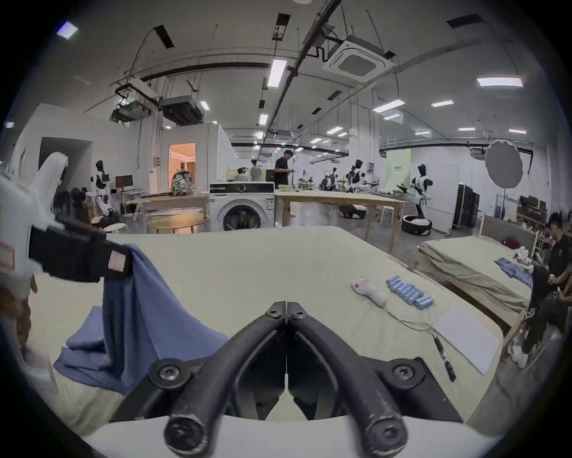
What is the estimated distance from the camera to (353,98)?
5286 mm

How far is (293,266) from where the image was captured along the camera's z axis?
0.605m

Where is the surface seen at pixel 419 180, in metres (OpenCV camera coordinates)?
(2.885, -1.053, 2.841)

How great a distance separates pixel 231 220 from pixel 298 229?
753mm

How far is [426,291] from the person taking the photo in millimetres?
411

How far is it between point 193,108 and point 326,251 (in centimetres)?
610.6

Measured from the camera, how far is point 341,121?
661.1 cm

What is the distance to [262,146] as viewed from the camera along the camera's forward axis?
7609 millimetres

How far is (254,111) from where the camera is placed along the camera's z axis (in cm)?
713.8

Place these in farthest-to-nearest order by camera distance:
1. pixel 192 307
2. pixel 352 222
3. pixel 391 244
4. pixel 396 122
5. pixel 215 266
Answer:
pixel 396 122 → pixel 352 222 → pixel 391 244 → pixel 215 266 → pixel 192 307

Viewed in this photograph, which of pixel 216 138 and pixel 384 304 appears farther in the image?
pixel 216 138

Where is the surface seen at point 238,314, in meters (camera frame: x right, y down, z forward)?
(-0.114, 0.204, 0.365)

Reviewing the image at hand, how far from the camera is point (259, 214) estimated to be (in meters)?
1.544

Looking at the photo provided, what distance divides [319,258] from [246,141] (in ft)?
28.770

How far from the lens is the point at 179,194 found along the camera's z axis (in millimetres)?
1477

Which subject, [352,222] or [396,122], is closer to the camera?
[352,222]

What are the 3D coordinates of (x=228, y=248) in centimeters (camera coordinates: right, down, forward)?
(-25.9, 8.7, 73.9)

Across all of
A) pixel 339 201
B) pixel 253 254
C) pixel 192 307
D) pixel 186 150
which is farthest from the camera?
pixel 186 150

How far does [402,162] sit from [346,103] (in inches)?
152.99

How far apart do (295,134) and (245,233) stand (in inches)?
350.12

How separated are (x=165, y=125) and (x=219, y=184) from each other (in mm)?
6473

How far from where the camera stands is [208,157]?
551.5 centimetres
